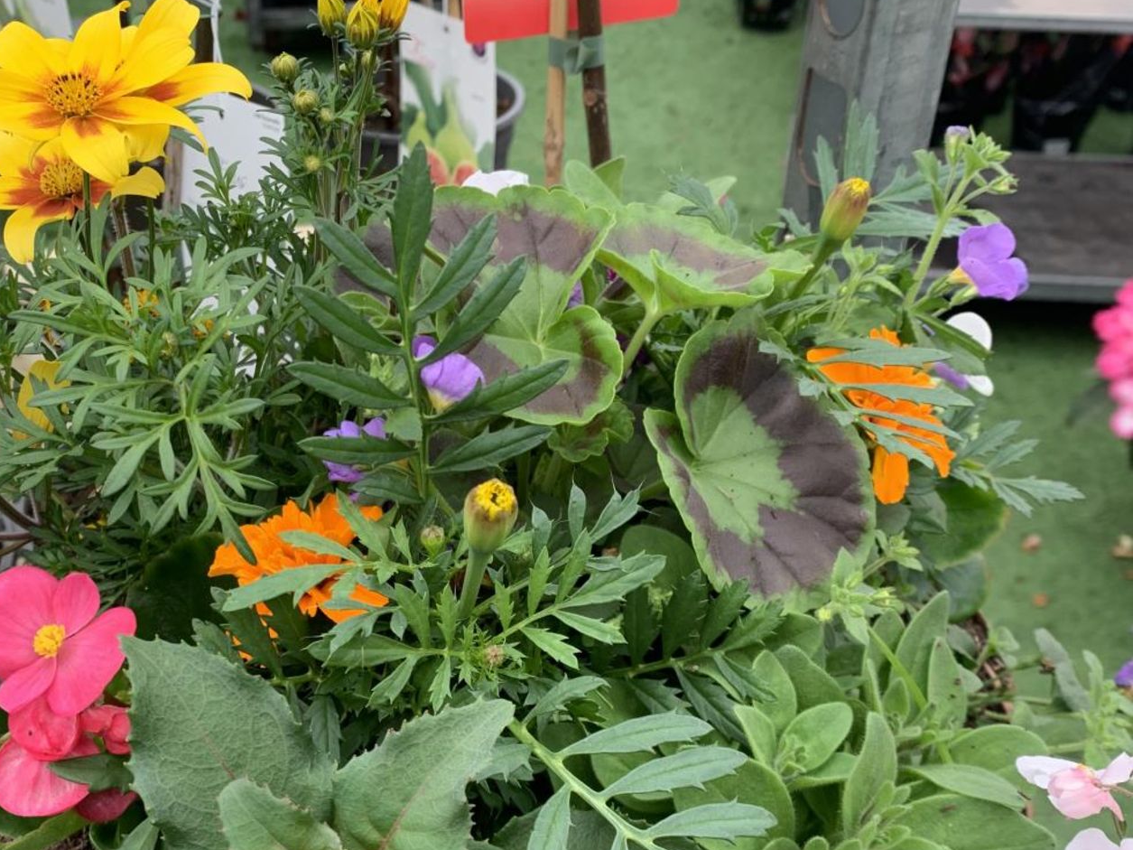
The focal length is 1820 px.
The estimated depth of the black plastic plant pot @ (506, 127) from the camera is 1.36 m.
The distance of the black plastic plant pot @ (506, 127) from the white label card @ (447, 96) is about 0.45 m.
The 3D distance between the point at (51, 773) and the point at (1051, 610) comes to 0.93 m.
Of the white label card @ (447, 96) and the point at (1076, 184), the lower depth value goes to the white label card @ (447, 96).
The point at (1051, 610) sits 1.34 m from the camera.
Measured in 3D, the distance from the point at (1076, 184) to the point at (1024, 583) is 0.58 m.
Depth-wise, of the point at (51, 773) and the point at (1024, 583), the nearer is the point at (51, 773).
